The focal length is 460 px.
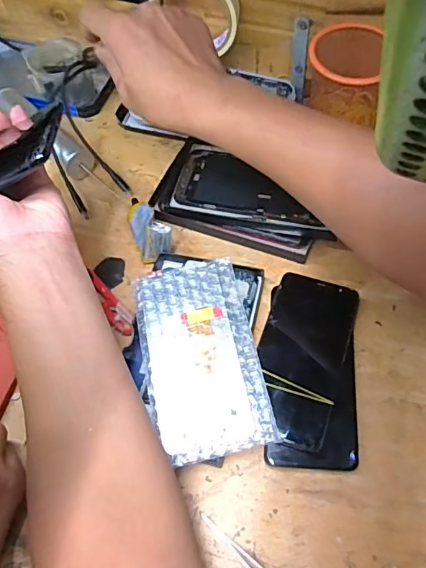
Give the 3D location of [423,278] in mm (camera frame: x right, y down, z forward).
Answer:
(136, -4, 289)

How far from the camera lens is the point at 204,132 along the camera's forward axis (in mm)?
361

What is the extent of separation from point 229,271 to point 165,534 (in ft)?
0.737

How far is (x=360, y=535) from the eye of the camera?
322 mm

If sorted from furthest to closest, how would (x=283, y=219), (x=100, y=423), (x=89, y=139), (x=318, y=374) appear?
(x=89, y=139)
(x=283, y=219)
(x=318, y=374)
(x=100, y=423)

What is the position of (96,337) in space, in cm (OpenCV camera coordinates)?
(-7.9, 3.7, 32.5)

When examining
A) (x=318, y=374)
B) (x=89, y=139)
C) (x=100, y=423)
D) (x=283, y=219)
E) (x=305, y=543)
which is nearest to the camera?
(x=100, y=423)

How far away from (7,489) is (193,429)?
0.435ft

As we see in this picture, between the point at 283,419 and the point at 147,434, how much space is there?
0.360 feet

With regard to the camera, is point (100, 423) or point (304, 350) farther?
point (304, 350)

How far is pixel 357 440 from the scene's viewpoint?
1.161 ft

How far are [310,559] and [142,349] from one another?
203mm

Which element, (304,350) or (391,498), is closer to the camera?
(391,498)

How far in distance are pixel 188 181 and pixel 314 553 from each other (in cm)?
35.7

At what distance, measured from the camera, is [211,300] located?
0.406m

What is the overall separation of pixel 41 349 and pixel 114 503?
0.108 m

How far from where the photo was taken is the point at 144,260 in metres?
0.461

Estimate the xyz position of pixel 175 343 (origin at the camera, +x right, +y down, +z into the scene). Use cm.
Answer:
(-2.9, 4.9, 38.7)

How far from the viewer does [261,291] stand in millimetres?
436

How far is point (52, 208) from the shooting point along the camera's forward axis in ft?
1.163

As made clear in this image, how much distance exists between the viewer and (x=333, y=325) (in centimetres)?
39.4

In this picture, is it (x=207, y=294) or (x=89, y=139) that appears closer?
(x=207, y=294)

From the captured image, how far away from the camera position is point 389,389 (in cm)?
37.5
